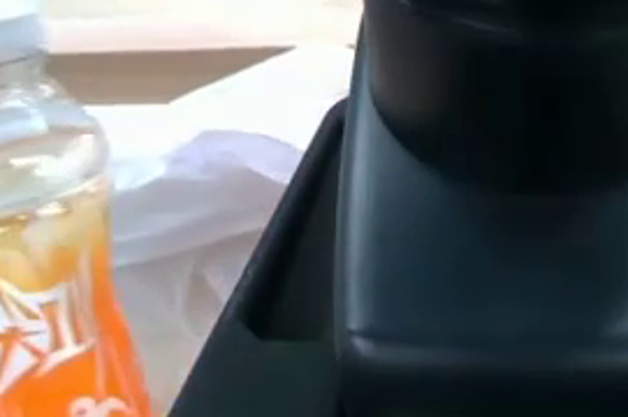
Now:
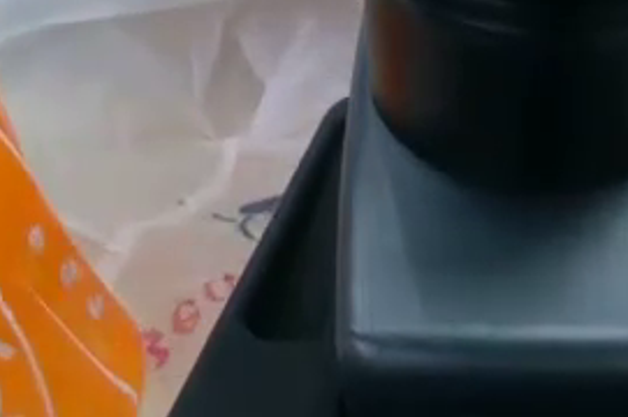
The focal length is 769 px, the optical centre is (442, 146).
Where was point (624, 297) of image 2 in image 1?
moved
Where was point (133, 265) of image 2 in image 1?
[159, 410]
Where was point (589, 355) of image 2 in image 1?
moved
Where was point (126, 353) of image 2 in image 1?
out of view
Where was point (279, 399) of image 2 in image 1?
on the gripper
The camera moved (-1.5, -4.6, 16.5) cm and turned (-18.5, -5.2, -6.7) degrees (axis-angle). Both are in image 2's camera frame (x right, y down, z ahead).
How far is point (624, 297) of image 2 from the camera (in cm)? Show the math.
In image 1: it moved, so can't triangulate
Estimated depth: about 6.8 cm
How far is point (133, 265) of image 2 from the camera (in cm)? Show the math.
In image 1: (159, 410)
Lens distortion: small
Without the rotation = (159, 410) rotated by (18.5, 5.2, 6.7) degrees = (235, 121)
Disparity in y = 121 - 265 = -144 px
Pixels from centre = 121 - 146 = -25 px
Depth = (focal length * move down - pixels from centre * move ahead) / disparity = (769 * (-4.6) - (-25) * 16.5) / (-144) = (-3537.4 - (-412.5)) / (-144) = -3124.9 / (-144) = 21.7 cm
